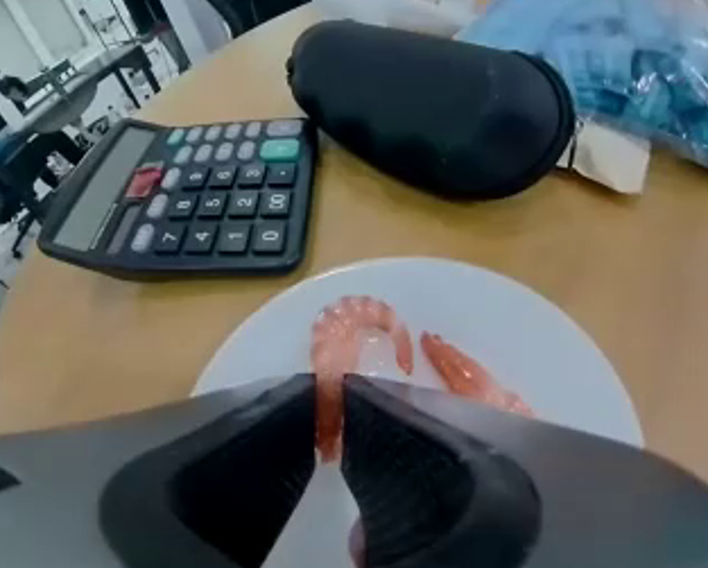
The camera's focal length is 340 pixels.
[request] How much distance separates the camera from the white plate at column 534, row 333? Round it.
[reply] 11 centimetres
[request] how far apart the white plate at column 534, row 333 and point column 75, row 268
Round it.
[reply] 26 centimetres
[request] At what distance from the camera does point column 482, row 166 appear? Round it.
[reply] 12 centimetres
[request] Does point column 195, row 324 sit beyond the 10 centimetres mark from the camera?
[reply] yes
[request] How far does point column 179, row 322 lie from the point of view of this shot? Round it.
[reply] 15 centimetres
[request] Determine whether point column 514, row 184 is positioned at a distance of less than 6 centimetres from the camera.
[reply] no
